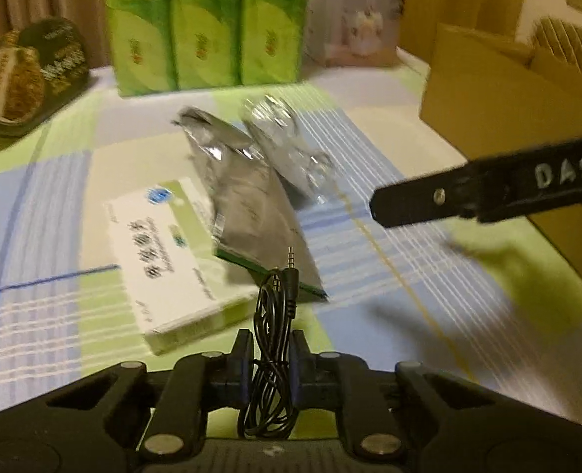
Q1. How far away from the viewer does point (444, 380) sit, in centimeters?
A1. ~8 cm

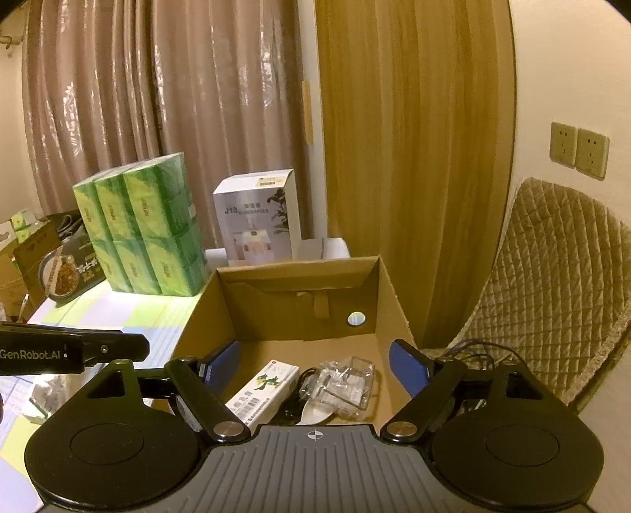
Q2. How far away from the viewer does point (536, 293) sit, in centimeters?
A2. ~51 cm

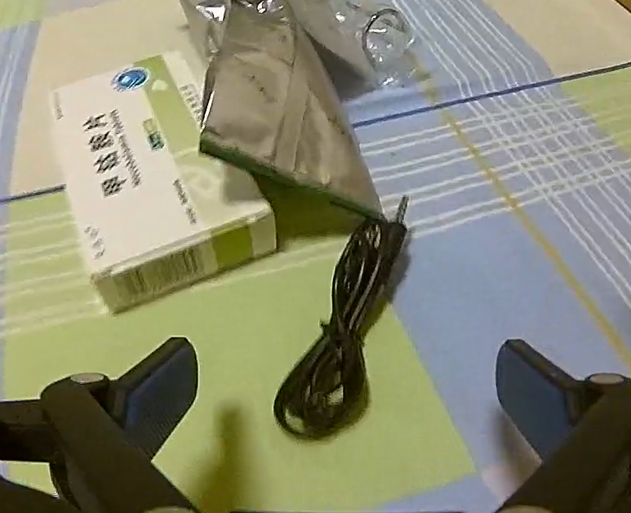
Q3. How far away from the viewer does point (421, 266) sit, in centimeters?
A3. ~23 cm

